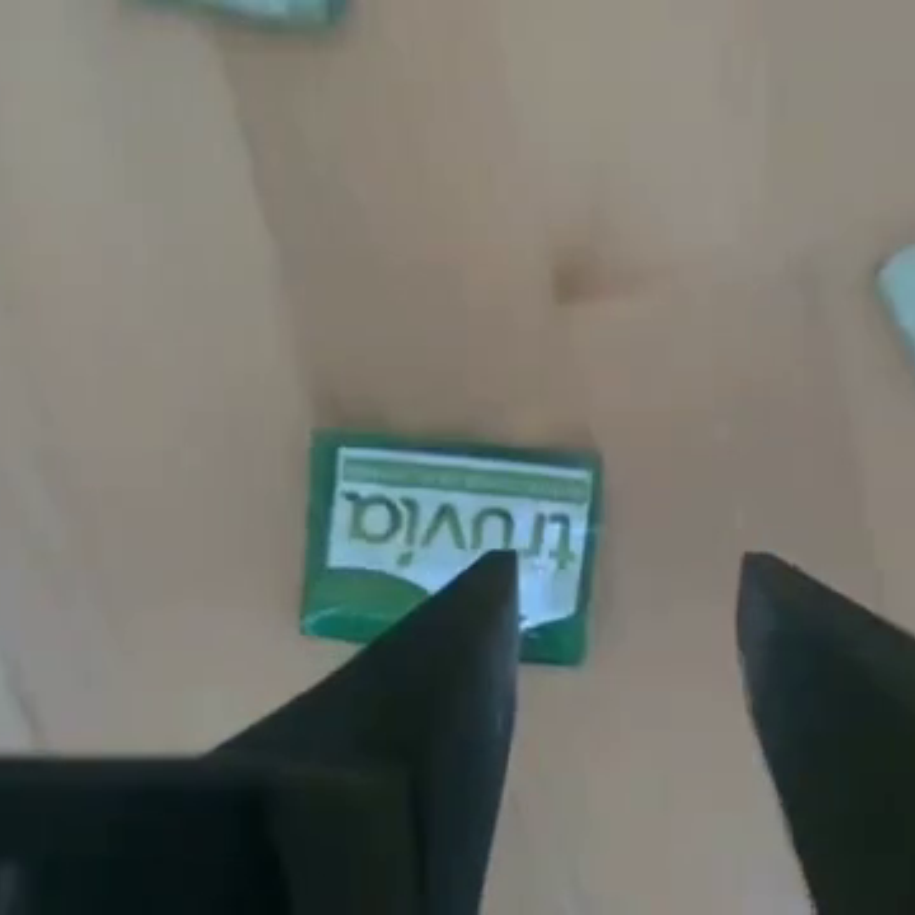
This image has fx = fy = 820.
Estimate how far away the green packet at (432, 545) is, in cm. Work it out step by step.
Physical span ≈ 5.1 cm
Endpoints: (308, 535), (592, 560)
Span in the image = √((592 - 308)² + (560 - 535)²) = 285 px
Depth = focal length · physical span / span in the image = 820 · 5.1 / 285 = 14.7 cm
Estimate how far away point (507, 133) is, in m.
0.14
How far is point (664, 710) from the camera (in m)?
0.15
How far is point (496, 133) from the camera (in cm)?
14.0
